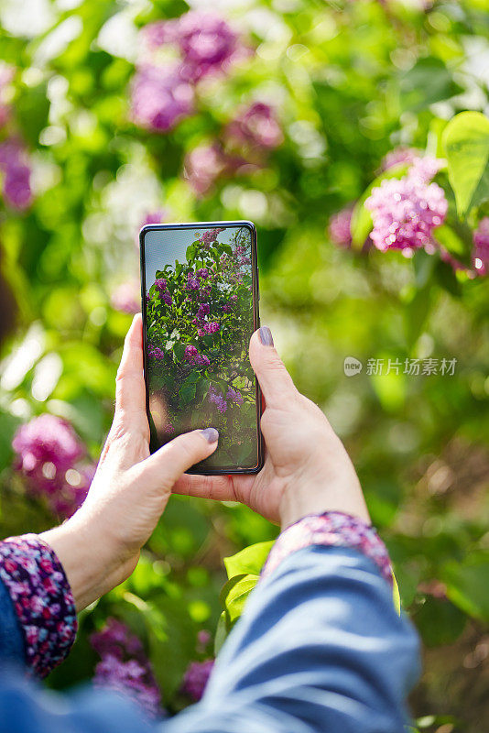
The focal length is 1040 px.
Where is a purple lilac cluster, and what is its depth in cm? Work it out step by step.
Pixel: (183, 73)
Endpoints: (137, 124), (218, 16)
Size in pixels = √((218 - 137)² + (124 - 16)²) = 135 px
Actual size ≈ 13.0 cm
Depth = focal length × actual size / size in pixels = 1040 × 13.0 / 135 = 100.1 cm
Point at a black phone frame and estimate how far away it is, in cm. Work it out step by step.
Pixel: (255, 326)
Endpoints: (187, 222), (233, 473)
Size in pixels = √((233 - 187)² + (473 - 222)²) = 255 px
Actual size ≈ 16.6 cm
Depth = focal length × actual size / size in pixels = 1040 × 16.6 / 255 = 67.7 cm
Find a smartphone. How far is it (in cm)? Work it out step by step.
Pixel: (201, 338)
Endpoints: (190, 224), (216, 472)
Size in pixels = √((216 - 190)² + (472 - 224)²) = 249 px
Actual size ≈ 16.3 cm
Depth = focal length × actual size / size in pixels = 1040 × 16.3 / 249 = 68.1 cm
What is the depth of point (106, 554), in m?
0.612
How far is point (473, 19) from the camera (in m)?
0.955
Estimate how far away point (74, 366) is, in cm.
87.0
